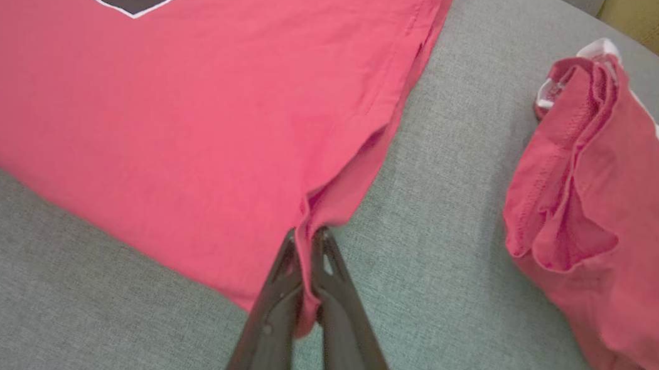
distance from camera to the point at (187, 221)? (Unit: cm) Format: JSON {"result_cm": 14.0}
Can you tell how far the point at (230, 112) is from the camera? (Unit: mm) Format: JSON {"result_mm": 165}
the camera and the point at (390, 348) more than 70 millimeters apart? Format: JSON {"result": true}
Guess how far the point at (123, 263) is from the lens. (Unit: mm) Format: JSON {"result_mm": 143}
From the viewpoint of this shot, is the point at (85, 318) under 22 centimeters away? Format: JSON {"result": true}
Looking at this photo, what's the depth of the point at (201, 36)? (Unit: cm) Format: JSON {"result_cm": 18.1}
